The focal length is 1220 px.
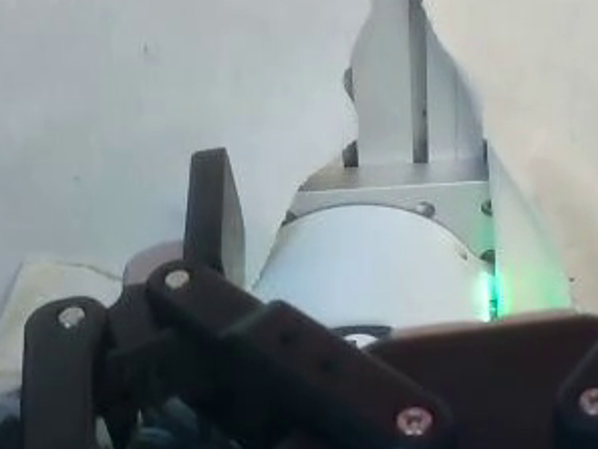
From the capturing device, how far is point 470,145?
695 millimetres

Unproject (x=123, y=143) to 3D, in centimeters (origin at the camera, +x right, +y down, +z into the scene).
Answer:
(-9.9, -4.5, 69.7)

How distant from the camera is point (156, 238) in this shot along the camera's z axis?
2.440 feet

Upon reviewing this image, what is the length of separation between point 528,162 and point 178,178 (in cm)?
20.0

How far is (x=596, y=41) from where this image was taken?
25.52 inches

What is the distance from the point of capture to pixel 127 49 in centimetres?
65.6

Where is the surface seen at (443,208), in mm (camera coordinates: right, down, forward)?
(84, -9, 708)

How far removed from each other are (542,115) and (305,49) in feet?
0.447

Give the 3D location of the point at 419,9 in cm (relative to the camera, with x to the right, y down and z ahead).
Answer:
(6.2, -10.9, 63.5)

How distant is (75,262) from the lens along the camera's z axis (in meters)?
0.760

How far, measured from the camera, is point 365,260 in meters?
0.688

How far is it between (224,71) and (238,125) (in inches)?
1.38

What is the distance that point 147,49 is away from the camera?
65.5 centimetres

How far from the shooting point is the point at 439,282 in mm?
694

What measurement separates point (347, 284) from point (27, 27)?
0.218 metres

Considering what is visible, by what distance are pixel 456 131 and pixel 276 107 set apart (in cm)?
10.3

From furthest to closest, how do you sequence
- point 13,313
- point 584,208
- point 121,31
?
1. point 13,313
2. point 584,208
3. point 121,31

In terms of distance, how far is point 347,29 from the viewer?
64.2 cm

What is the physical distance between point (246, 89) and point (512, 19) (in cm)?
14.5

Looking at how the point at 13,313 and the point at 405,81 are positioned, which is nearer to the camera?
the point at 405,81

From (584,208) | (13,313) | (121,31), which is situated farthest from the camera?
(13,313)

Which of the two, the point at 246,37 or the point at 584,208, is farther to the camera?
the point at 584,208
